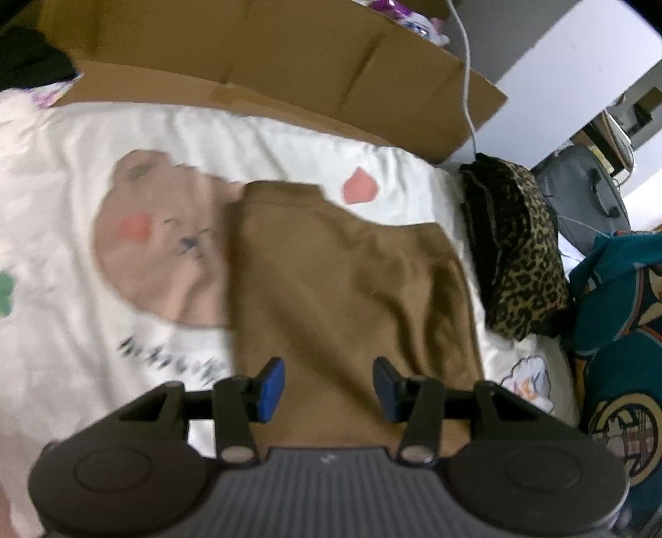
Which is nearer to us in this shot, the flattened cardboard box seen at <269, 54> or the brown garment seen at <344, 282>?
The brown garment.
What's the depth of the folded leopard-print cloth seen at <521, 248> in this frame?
37.9 centimetres.
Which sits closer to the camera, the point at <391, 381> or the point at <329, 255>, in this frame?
The point at <391, 381>.
